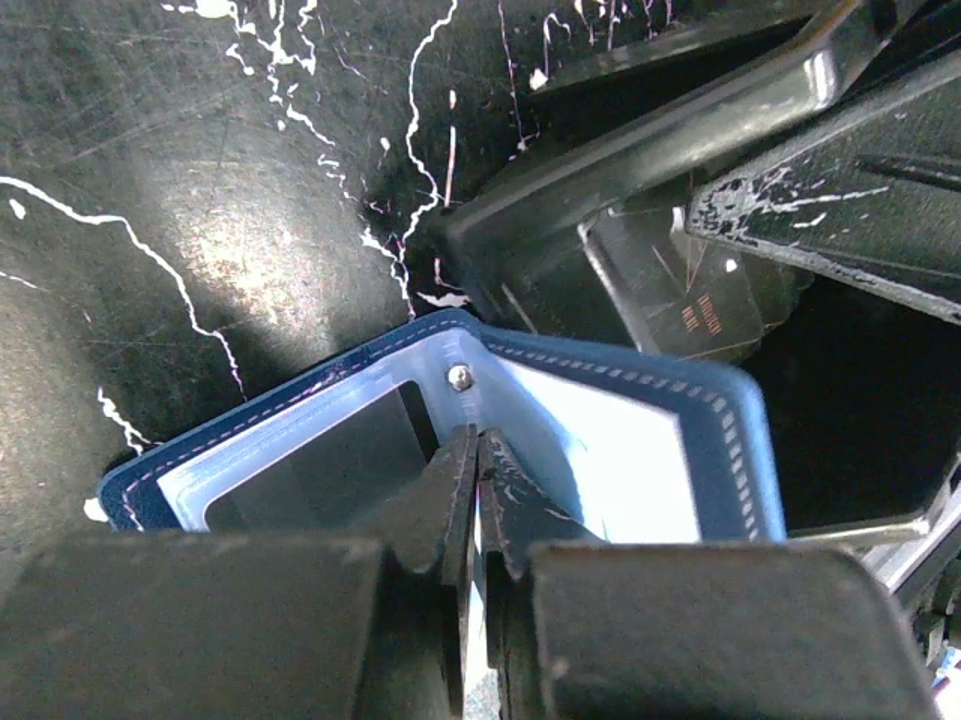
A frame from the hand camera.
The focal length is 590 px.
The side-to-side move that centers the gripper on the small metal rivet @ (458, 375) is 0.004 m to the left.
The small metal rivet @ (458, 375) lies at roughly 0.136 m from the camera.
